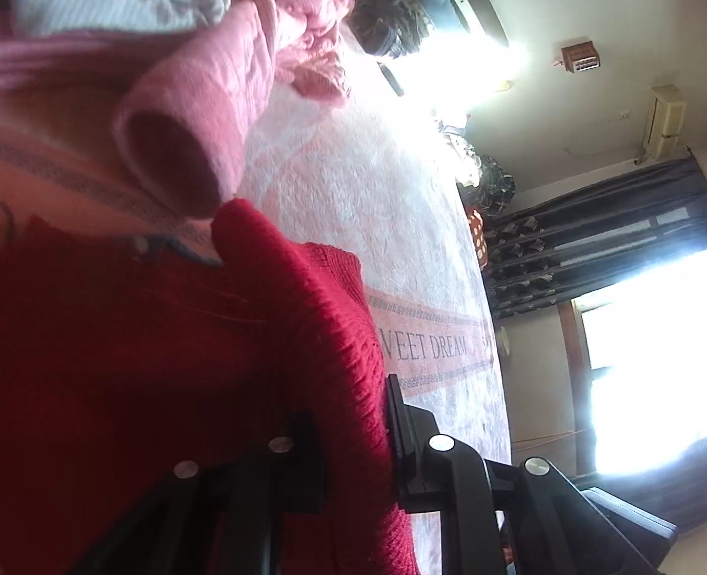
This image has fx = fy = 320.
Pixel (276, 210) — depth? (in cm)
30.6
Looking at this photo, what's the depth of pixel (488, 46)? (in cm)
119.9
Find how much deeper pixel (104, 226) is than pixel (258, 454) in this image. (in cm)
8.3
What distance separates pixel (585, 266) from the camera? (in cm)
205.8
